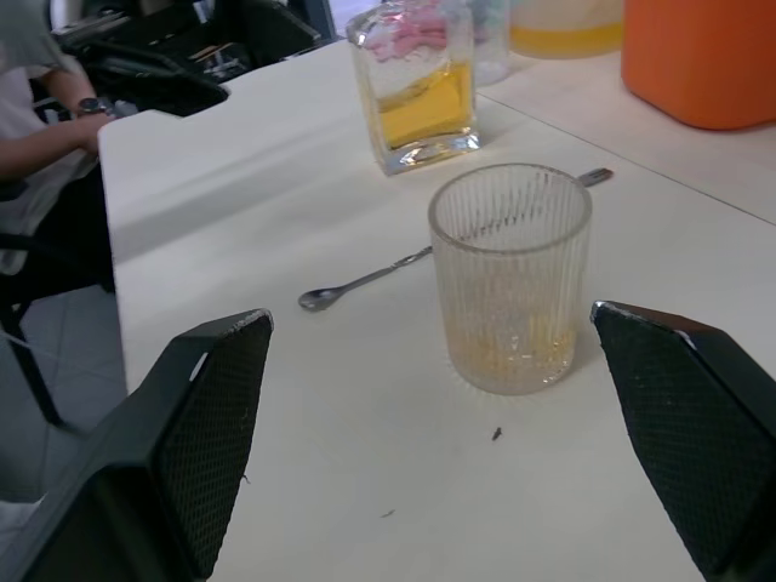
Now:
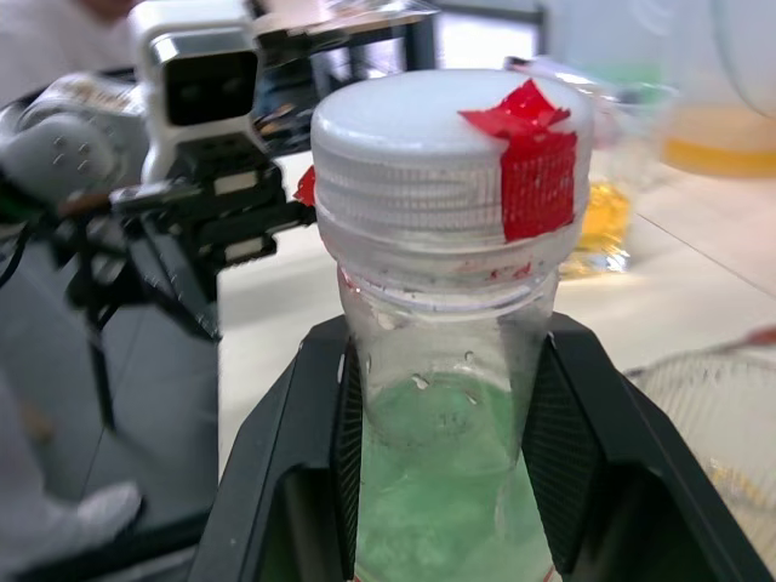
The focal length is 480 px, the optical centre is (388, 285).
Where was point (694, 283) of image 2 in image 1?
[537, 147]
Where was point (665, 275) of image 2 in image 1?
[514, 146]
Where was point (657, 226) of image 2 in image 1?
[510, 107]
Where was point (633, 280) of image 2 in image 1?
[488, 154]
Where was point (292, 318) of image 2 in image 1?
[183, 241]
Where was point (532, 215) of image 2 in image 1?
moved
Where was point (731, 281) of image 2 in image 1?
[568, 141]
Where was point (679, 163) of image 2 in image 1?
[529, 50]
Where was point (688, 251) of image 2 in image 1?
[534, 123]
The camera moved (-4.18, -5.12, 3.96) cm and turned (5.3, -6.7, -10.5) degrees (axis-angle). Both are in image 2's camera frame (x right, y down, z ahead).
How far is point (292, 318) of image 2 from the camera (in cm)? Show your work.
In image 1: (183, 241)
Lens distortion: small
Without the rotation = (183, 241) rotated by (-5.3, 6.7, 10.5) degrees = (254, 256)
Disparity in y = 256 - 318 = -62 px
Pixels from centre = 256 - 285 = -29 px
Depth = (focal length × move down - pixels from centre × move ahead) / disparity = (480 × (-5.12) - (-29) × 3.96) / (-62) = (-2457.6 - (-114.84)) / (-62) = -2342.76 / (-62) = 37.8 cm
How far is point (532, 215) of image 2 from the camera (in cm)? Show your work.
In image 1: it moved, so can't triangulate
Estimated depth ≈ 5.8 cm
